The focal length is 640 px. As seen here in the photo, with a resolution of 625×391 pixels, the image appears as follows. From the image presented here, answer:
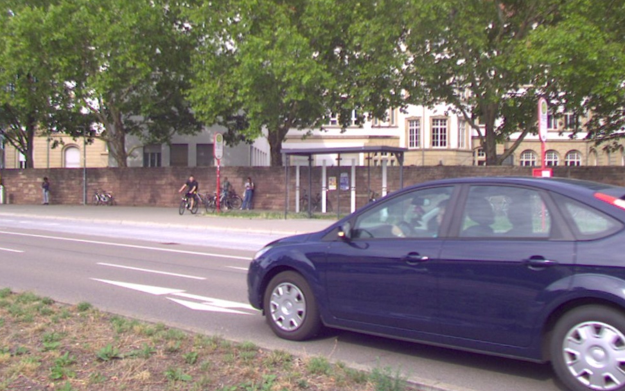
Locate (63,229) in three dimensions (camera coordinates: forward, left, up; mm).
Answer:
(24487, 9696, -1281)

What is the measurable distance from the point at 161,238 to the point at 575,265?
1722cm

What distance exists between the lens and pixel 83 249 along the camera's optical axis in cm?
1589

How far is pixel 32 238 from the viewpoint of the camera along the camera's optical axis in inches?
779

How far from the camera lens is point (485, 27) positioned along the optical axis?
26.3m

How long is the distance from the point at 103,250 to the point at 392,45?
14437 millimetres

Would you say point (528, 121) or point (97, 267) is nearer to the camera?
point (97, 267)

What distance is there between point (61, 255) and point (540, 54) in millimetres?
17439

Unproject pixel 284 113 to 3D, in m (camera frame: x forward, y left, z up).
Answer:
(30.64, 1.35, 3.82)

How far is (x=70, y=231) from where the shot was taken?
23.7 m

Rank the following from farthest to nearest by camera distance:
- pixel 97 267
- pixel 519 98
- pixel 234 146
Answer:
pixel 234 146, pixel 519 98, pixel 97 267

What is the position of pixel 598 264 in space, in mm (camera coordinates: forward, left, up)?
(4209, -1816, -426)

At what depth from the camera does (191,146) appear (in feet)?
153

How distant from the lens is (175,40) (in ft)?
99.1

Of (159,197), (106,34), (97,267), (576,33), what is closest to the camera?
(97,267)

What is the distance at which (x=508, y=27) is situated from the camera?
31540 millimetres

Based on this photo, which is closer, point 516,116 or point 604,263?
point 604,263

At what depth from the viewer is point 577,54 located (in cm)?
2274

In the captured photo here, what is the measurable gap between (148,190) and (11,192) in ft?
37.0

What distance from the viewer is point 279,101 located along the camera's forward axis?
2833cm

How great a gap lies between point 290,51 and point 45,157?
44107 millimetres

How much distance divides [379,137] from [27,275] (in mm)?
53329

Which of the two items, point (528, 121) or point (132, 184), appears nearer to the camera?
point (528, 121)
